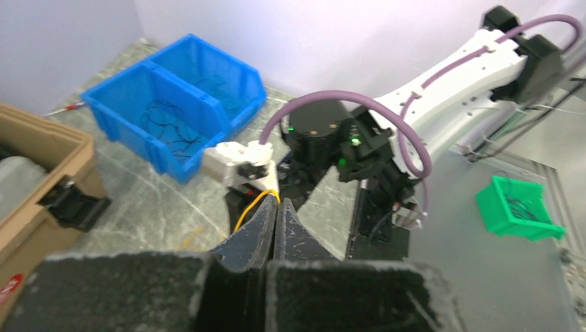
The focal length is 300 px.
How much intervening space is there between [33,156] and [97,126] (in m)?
0.17

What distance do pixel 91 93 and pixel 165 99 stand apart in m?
0.15

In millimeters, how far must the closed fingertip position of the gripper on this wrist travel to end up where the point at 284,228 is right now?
50

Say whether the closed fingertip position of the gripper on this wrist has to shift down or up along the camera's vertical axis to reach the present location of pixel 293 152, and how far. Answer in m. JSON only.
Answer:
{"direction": "up", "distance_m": 0.035}

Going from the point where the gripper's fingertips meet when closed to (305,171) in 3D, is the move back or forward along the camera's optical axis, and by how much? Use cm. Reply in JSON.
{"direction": "forward", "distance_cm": 20.7}

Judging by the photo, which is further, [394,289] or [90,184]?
[90,184]

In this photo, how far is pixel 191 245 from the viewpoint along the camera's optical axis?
1.807 ft

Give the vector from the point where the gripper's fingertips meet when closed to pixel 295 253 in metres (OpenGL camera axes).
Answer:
(0.007, -0.005, 0.070)

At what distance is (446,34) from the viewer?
0.65 meters

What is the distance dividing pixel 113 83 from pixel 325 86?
20.38 inches

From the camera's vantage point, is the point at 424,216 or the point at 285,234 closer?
the point at 285,234

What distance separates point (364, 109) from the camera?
0.38 meters

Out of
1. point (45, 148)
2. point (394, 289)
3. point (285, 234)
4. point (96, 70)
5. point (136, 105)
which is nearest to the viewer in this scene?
point (394, 289)

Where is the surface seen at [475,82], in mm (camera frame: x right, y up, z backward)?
(219, 102, -354)

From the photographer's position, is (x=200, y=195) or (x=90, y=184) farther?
(x=200, y=195)

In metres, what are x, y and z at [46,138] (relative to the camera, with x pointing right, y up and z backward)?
(-0.377, 0.045, -0.452)

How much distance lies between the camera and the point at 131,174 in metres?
0.61

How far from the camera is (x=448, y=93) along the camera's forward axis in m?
0.36

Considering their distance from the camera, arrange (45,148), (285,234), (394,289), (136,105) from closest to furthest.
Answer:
(394,289)
(285,234)
(45,148)
(136,105)

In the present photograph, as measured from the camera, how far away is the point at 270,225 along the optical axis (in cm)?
10.4

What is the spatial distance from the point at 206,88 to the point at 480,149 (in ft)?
2.48

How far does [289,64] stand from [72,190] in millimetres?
592

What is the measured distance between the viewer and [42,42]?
1.940 feet

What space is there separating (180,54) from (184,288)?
0.79m

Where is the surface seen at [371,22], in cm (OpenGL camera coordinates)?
(18.0, 33.1, -67.5)

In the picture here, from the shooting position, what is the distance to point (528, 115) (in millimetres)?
707

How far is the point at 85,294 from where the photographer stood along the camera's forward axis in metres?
0.03
